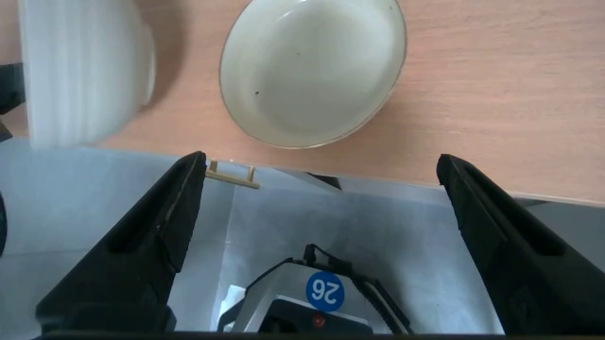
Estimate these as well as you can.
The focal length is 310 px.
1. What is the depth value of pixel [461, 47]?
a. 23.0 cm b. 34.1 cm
a
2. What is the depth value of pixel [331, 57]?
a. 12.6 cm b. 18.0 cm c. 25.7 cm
c
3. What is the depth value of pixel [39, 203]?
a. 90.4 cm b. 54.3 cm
b
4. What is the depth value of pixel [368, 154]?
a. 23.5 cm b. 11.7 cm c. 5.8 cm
a
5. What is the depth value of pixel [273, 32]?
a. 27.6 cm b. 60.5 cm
a
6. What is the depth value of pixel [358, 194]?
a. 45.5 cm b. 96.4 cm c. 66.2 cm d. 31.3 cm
b
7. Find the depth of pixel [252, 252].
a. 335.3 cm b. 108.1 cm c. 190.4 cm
b
